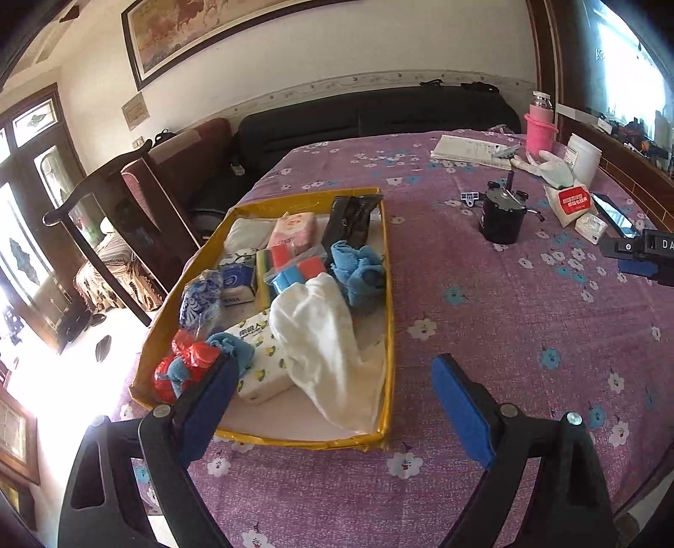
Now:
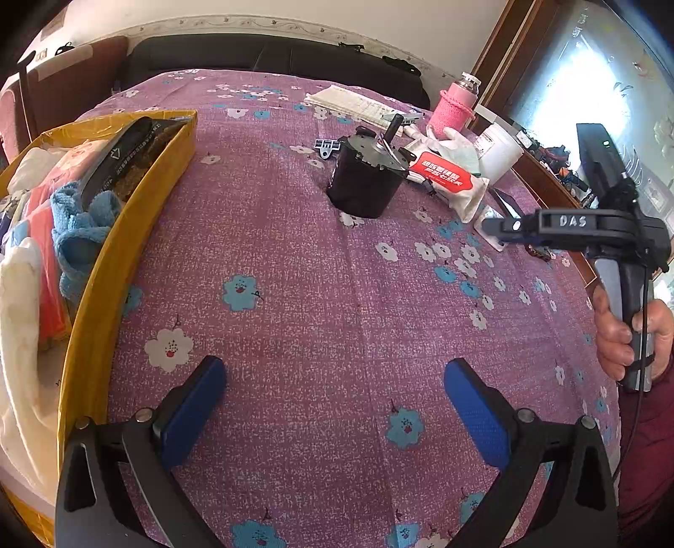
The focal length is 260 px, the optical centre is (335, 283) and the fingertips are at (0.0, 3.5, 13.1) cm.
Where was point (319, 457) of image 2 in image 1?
[509, 373]
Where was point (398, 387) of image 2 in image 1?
[544, 337]
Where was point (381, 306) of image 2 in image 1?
[529, 294]
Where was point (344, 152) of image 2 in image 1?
[486, 204]
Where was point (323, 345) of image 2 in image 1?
[503, 317]
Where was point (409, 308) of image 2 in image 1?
[544, 294]
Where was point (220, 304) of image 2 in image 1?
[445, 303]
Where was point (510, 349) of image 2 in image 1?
[613, 314]
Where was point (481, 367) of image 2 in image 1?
[592, 326]
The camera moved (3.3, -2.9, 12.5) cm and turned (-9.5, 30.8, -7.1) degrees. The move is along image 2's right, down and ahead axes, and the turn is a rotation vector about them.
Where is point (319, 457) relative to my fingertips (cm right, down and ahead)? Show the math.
In image 1: (509, 373)
Lens distortion: noticeable, but triangulation still works here
Corrected for the turn = (509, 373) rotated by (9.5, -30.8, 7.1) degrees = (338, 325)
Parallax in y = 325 - 457 = -132 px
Pixels from centre = 325 - 283 = 42 px
Depth = (focal length × move down - pixels from centre × move ahead) / parallax = (260 × (-2.9) - 42 × 12.5) / (-132) = (-754 - 525) / (-132) = -1279 / (-132) = 9.7 cm
Right of the camera ≈ -0.7 cm
Down from the camera ≈ 7.8 cm
From the fingertips = (right, down, depth) - fingertips = (-0.7, 7.8, 9.7) - (0.0, 3.5, 13.1) = (-0.7, 4.3, -3.4) cm
Would the fingertips close on that exact spot? no
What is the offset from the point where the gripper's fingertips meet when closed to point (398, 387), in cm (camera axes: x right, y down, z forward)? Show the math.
In image 1: (544, 337)
Lens distortion: too large to triangulate
Depth by eye ≈ 13.3 cm
Right of the camera ≈ 3.5 cm
Down from the camera ≈ 5.8 cm
From the fingertips = (right, down, depth) - fingertips = (3.5, 5.8, 13.3) - (0.0, 3.5, 13.1) = (3.5, 2.3, 0.2) cm
Would the fingertips close on that exact spot? no
